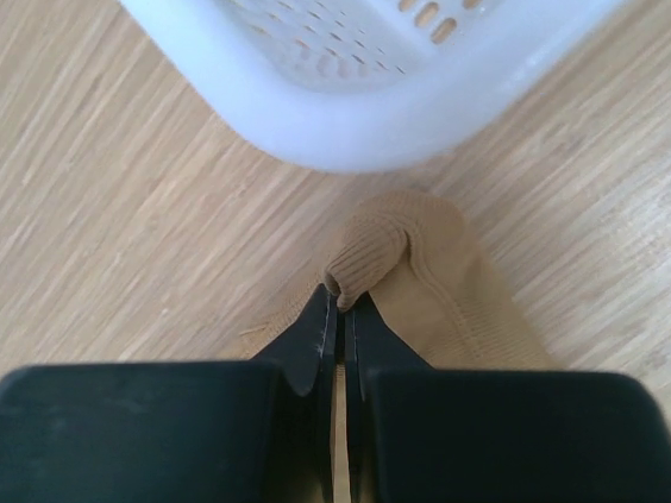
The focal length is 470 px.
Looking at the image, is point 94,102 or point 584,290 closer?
point 584,290

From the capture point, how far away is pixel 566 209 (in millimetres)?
159

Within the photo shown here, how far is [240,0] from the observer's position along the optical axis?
0.110 m

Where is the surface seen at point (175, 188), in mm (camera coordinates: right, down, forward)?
(-79, -31, 232)

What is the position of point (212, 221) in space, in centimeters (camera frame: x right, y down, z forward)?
(-5.8, -1.4, 22.3)

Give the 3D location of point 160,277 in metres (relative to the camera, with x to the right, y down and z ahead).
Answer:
(-0.089, 0.013, 0.239)

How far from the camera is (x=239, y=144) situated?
0.215 m

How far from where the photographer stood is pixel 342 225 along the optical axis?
192 millimetres

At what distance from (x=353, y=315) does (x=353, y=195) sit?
85 mm

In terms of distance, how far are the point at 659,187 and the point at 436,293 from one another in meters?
0.081

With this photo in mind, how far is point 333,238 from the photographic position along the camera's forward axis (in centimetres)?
19.6

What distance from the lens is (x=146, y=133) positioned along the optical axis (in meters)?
0.238

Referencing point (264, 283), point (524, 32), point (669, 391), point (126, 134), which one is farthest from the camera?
point (126, 134)

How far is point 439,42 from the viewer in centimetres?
17.3

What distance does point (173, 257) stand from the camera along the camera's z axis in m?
0.234

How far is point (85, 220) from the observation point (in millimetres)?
260

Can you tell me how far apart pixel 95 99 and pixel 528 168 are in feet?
0.732

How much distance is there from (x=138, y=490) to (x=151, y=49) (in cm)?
24.9

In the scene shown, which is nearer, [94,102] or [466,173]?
[466,173]

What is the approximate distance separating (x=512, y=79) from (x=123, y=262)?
0.230 meters

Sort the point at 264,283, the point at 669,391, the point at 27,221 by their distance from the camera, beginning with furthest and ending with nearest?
the point at 27,221, the point at 264,283, the point at 669,391

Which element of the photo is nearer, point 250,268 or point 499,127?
point 499,127

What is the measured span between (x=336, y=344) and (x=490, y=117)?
54 mm
